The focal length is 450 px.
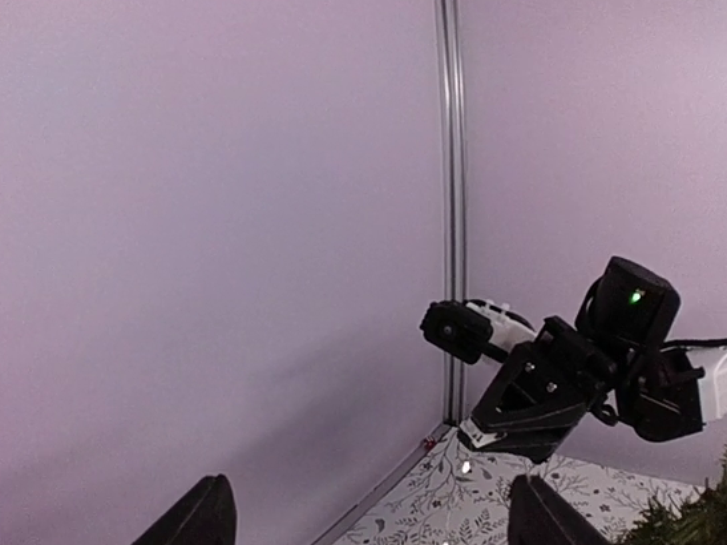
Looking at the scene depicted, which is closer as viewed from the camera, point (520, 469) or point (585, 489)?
point (585, 489)

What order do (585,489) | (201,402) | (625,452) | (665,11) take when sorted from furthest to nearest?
(625,452), (585,489), (665,11), (201,402)

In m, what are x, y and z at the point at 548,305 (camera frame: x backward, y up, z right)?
(-0.702, -0.054, 0.304)

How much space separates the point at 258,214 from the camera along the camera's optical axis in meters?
0.44

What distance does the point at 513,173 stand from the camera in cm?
69.1

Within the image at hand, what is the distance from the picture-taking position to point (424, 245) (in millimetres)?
708

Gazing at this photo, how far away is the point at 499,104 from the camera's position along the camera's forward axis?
67.6 cm

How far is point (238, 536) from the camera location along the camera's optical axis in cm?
44.8

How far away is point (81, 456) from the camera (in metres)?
0.30

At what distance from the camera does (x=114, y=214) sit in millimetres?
320

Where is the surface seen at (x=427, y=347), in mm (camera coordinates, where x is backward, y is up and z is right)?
(-756, -127, 108)

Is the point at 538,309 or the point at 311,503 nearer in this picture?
the point at 311,503

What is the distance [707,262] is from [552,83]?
35.8 cm

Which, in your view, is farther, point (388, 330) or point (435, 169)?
point (435, 169)

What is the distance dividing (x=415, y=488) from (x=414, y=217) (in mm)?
419

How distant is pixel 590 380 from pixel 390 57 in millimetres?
501

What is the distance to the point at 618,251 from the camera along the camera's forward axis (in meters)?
0.61

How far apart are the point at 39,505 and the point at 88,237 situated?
0.23m

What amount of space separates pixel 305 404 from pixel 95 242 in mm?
313

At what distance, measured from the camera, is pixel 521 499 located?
0.09 metres

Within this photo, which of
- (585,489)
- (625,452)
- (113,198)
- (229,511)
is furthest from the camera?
(625,452)

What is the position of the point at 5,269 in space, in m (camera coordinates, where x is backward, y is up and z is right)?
(-0.253, 0.002, -0.254)

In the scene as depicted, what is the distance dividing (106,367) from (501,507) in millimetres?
558
